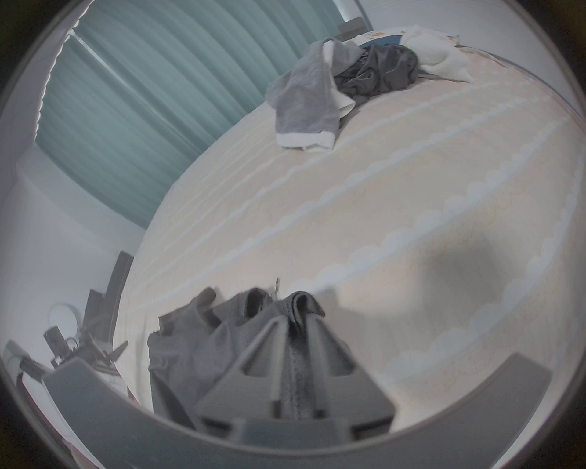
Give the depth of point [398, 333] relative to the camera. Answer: 8 cm
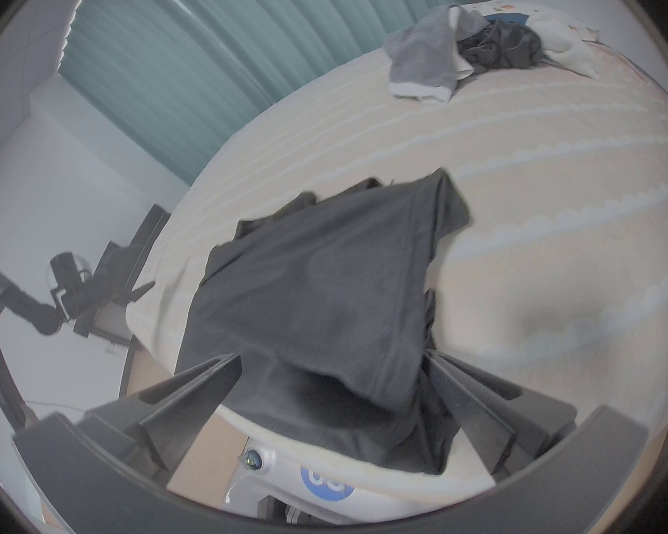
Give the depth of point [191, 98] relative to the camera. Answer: 110 cm
